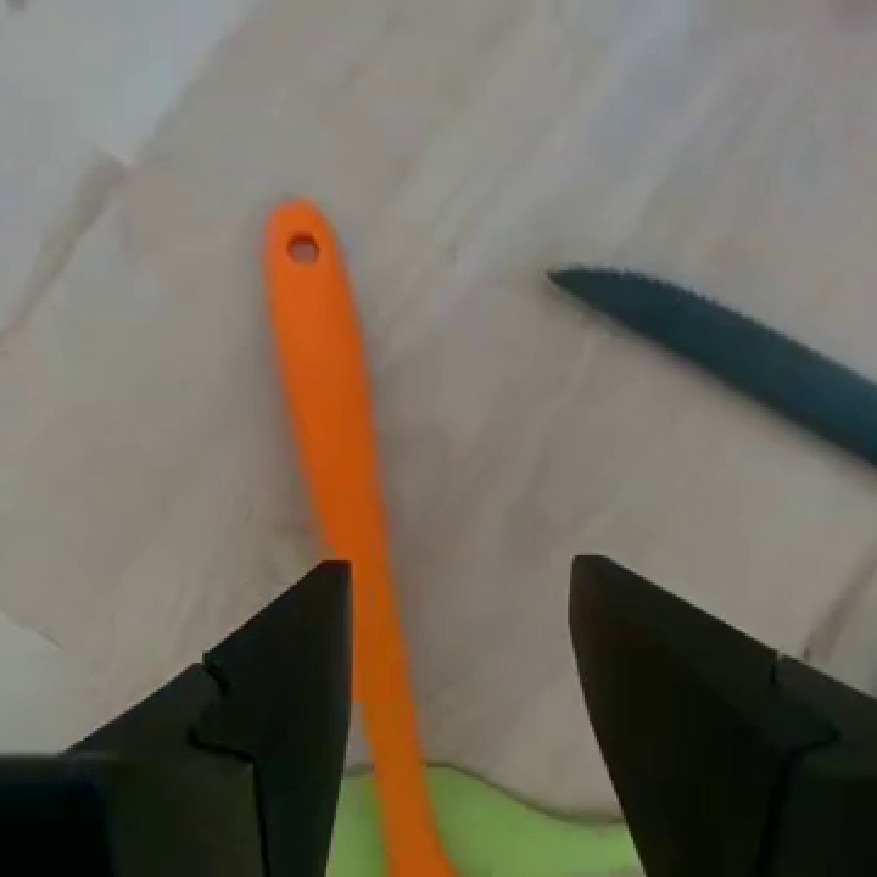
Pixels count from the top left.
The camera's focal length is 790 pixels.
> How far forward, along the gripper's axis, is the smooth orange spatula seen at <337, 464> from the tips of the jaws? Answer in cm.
roughly 5.6 centimetres
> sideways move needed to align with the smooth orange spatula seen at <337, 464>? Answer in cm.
left by 2.0 centimetres
